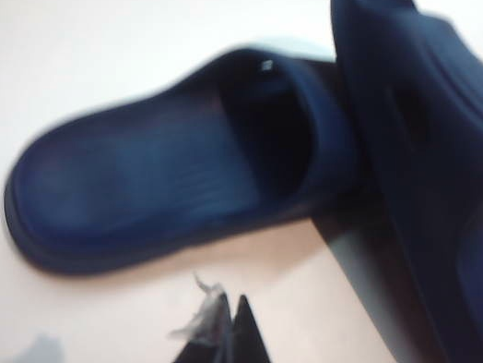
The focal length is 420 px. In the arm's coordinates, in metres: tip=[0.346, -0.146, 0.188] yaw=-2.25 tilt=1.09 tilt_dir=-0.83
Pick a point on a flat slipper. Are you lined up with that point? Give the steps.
Flat slipper: pixel (171, 178)
Going straight down, the gripper lands: below the picture
Offset right in the picture ≈ -0.016 m
Offset up in the picture ≈ 0.090 m
Picture right, in the arm's axes = (cos(yaw), sin(yaw)) = (cos(-2.25), sin(-2.25)) = (-0.628, -0.778)
Picture up, in the arm's axes = (-sin(yaw), cos(yaw)) = (0.778, -0.628)
Move = offset right × picture right + offset up × picture up = -0.016 × (-0.628, -0.778) + 0.090 × (0.778, -0.628) = (0.080, -0.044) m
New position = tip + move = (0.346, -0.146) + (0.080, -0.044) = (0.426, -0.190) m
Length of the move = √(0.080² + (-0.044)²) = 0.091 m
Lined up (within 0.02 m)? 0.091 ≥ 0.02, so no
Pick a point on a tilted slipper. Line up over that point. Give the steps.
Tilted slipper: pixel (439, 168)
Going straight down, the gripper lands: below the picture
Offset right in the picture ≈ 0.116 m
Offset up in the picture ≈ 0.087 m
Picture right, in the arm's axes = (cos(yaw), sin(yaw)) = (cos(-2.25), sin(-2.25)) = (-0.628, -0.778)
Picture up, in the arm's axes = (-sin(yaw), cos(yaw)) = (0.778, -0.628)
Move = offset right × picture right + offset up × picture up = 0.116 × (-0.628, -0.778) + 0.087 × (0.778, -0.628) = (-0.005, -0.145) m
New position = tip + move = (0.346, -0.146) + (-0.005, -0.145) = (0.341, -0.291) m
Length of the move = √((-0.005)² + (-0.145)²) = 0.145 m
Lined up to begin with (within 0.02 m)? 0.145 ≥ 0.02, so no
